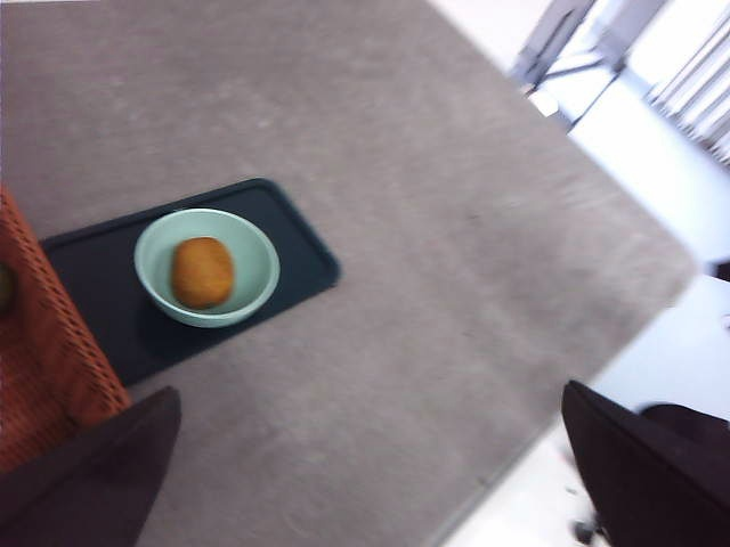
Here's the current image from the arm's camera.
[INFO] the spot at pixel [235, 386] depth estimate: 47.5 centimeters
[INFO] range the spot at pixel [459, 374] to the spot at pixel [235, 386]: 23.9 centimeters
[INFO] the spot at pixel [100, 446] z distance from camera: 9.3 centimeters
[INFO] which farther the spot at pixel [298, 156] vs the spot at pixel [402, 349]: the spot at pixel [298, 156]
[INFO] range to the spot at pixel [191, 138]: 62.4 centimeters
